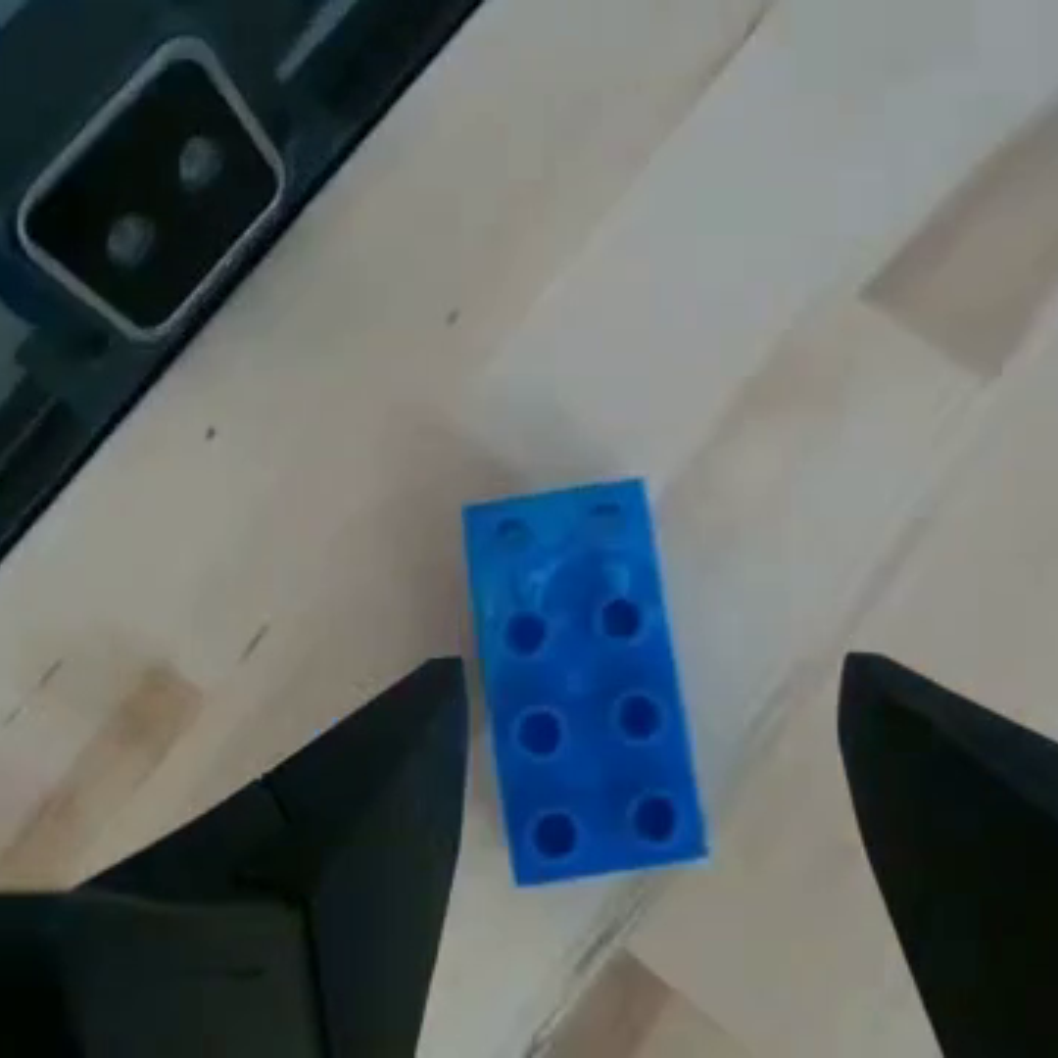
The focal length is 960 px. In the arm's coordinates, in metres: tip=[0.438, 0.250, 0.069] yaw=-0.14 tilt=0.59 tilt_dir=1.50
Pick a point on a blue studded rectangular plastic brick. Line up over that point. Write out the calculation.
Blue studded rectangular plastic brick: at (592, 745)
Where the gripper would land: (652, 712)
Error right in the picture ≈ -0.010 m
Error up in the picture ≈ -0.005 m
Picture right, in the arm's axes = (cos(yaw), sin(yaw)) = (cos(-0.14), sin(-0.14)) = (0.990, -0.140)
Picture up, in the arm's axes = (-sin(yaw), cos(yaw)) = (0.140, 0.990)
Move = error right × picture right + error up × picture up = -0.010 × (0.990, -0.140) + (-0.005) × (0.140, 0.990) = (-0.011, -0.004) m
New position = tip + move = (0.438, 0.250) + (-0.011, -0.004) = (0.427, 0.246) m
Length of the move = √((-0.011)² + (-0.004)²) = 0.012 m
Already lined up (within 0.02 m)? 0.012 < 0.02, so yes
